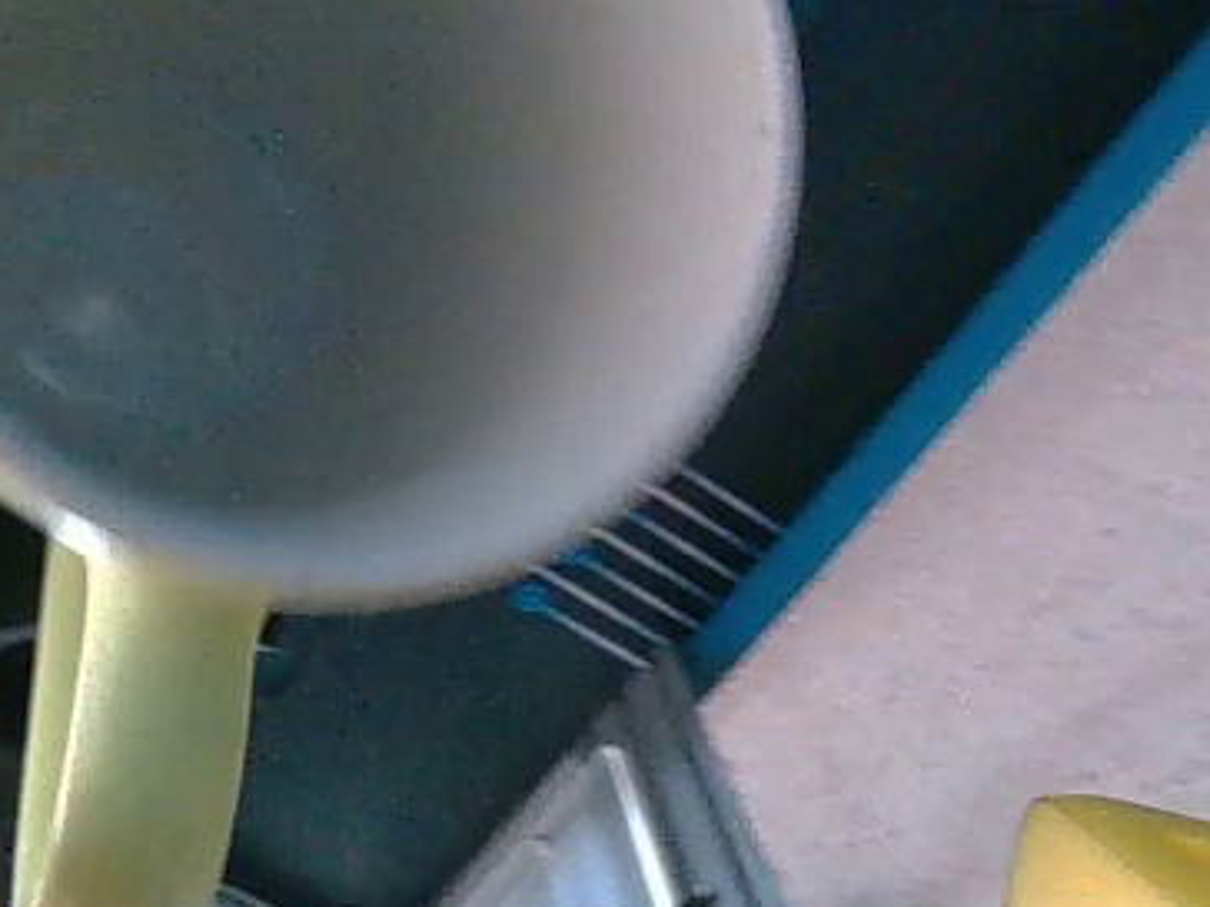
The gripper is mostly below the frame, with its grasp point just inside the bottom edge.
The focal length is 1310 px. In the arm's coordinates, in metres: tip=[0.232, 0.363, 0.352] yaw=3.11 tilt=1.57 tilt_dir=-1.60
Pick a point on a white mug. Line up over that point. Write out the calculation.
White mug: at (280, 51)
Going straight down, the gripper lands: below the image
Error right in the image ~ 0.021 m
Error up in the image ~ 0.067 m
Image right, in the arm's axes = (cos(yaw), sin(yaw)) = (cos(3.11), sin(3.11)) = (-1.000, 0.032)
Image up, in the arm's axes = (-sin(yaw), cos(yaw)) = (-0.032, -1.000)
Move = error right * image right + error up * image up = 0.021 * (-1.000, 0.032) + 0.067 * (-0.032, -1.000) = (-0.023, -0.066) m
Target = tip + move = (0.232, 0.363) + (-0.023, -0.066) = (0.209, 0.297) m
Length of the move = sqrt((-0.023)**2 + (-0.066)**2) = 0.070 m
Lined up already (within 0.02 m)? 0.070 >= 0.02, so no
